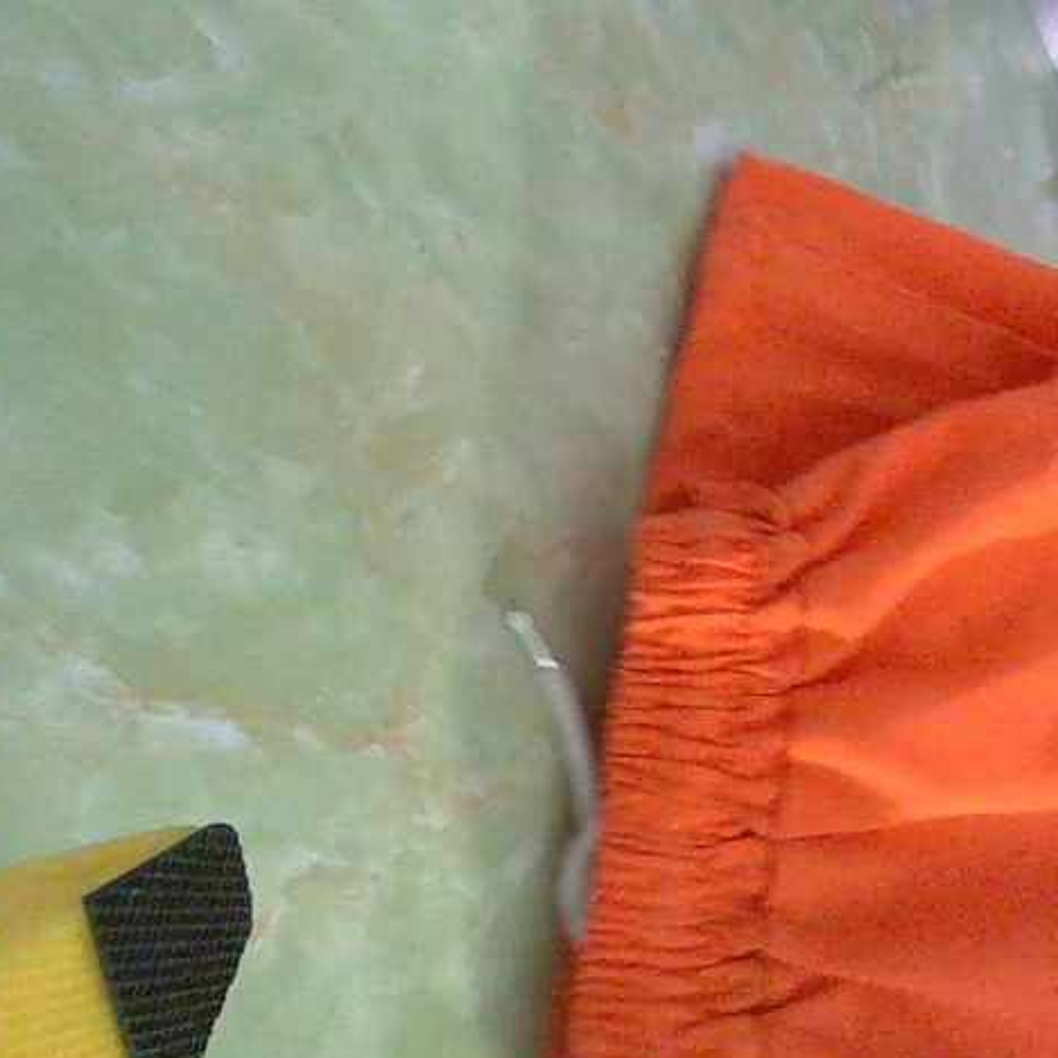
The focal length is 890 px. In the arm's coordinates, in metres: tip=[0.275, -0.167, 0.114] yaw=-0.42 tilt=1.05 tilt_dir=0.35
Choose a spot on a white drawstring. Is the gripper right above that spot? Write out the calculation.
White drawstring: pixel (573, 767)
Spot straight below the gripper: (238, 752)
Gap right in the picture ≈ 0.084 m
Gap up in the picture ≈ -0.009 m
Picture right, in the arm's axes = (cos(yaw), sin(yaw)) = (cos(-0.42), sin(-0.42)) = (0.913, -0.408)
Picture up, in the arm's axes = (-sin(yaw), cos(yaw)) = (0.408, 0.913)
Move = gap right * picture right + gap up * picture up = 0.084 * (0.913, -0.408) + (-0.009) * (0.408, 0.913) = (0.073, -0.042) m
New position = tip + move = (0.275, -0.167) + (0.073, -0.042) = (0.348, -0.209) m
Distance to move = sqrt(0.073^2 + (-0.042)^2) = 0.084 m
Lined up (within 0.02 m)? 0.084 >= 0.02, so no
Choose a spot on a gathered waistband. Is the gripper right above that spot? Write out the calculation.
Gathered waistband: pixel (695, 747)
Spot straight below the gripper: (238, 752)
Gap right in the picture ≈ 0.091 m
Gap up in the picture ≈ -0.002 m
Picture right, in the arm's axes = (cos(yaw), sin(yaw)) = (cos(-0.42), sin(-0.42)) = (0.913, -0.408)
Picture up, in the arm's axes = (-sin(yaw), cos(yaw)) = (0.408, 0.913)
Move = gap right * picture right + gap up * picture up = 0.091 * (0.913, -0.408) + (-0.002) * (0.408, 0.913) = (0.082, -0.039) m
New position = tip + move = (0.275, -0.167) + (0.082, -0.039) = (0.357, -0.206) m
Distance to move = sqrt(0.082^2 + (-0.039)^2) = 0.091 m
Lined up (within 0.02 m)? 0.091 >= 0.02, so no
